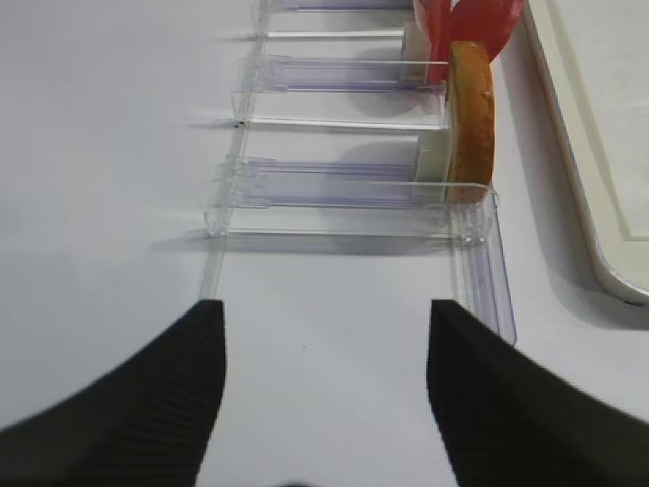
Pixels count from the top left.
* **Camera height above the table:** 27.8 centimetres
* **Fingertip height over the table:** 16.2 centimetres
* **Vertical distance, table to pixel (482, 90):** 9.5 centimetres
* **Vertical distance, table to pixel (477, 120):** 8.8 centimetres
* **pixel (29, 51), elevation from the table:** 0.0 centimetres
